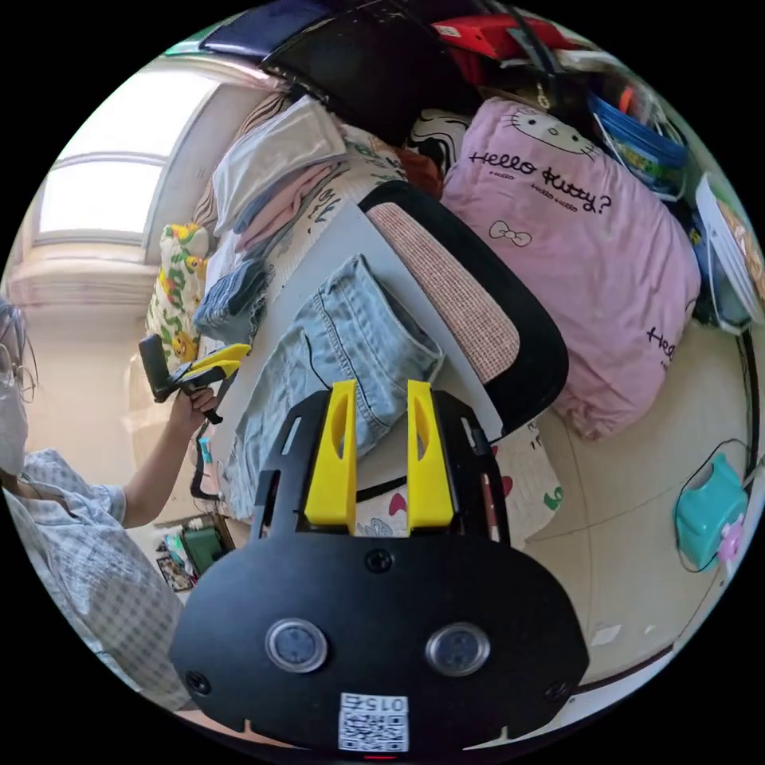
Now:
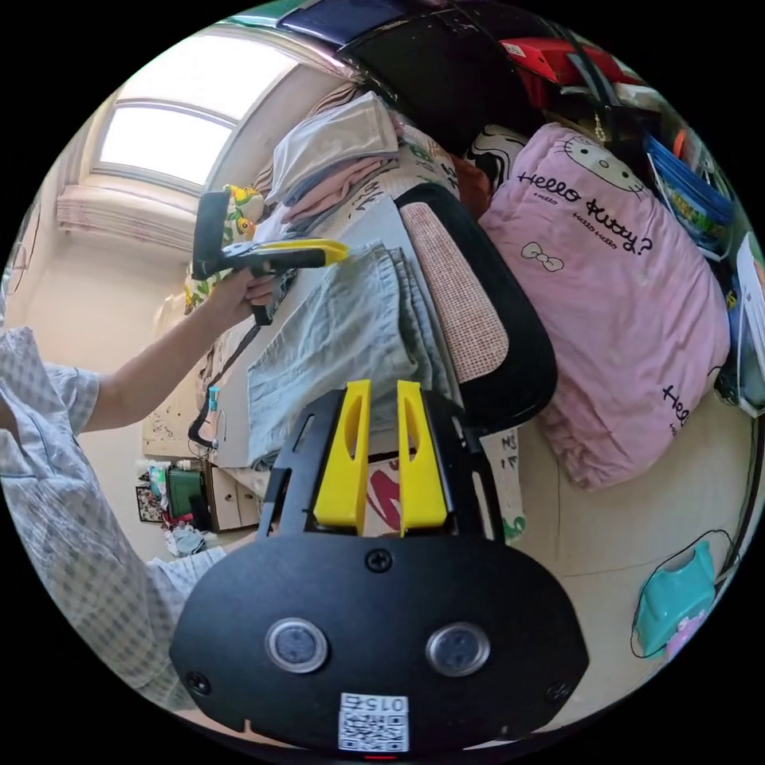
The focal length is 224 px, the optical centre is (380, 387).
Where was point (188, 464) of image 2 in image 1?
[199, 522]
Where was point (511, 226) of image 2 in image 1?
[473, 209]
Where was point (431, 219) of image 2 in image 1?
[405, 219]
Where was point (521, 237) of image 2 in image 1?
[486, 217]
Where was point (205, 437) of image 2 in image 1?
[209, 490]
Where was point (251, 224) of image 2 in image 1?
[200, 261]
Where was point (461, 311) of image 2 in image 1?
[465, 311]
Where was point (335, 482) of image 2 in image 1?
moved
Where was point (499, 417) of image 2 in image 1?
[522, 407]
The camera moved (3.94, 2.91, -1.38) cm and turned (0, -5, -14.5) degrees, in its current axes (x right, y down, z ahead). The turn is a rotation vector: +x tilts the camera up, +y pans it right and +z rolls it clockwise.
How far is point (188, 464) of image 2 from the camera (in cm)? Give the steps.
Match in image 1: (199, 522)
Lens distortion: too large to triangulate
Estimated depth ≈ 135.0 cm
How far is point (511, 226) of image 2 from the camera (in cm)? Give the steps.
Match in image 1: (473, 209)
Lens distortion: too large to triangulate
Estimated depth ≈ 37.7 cm
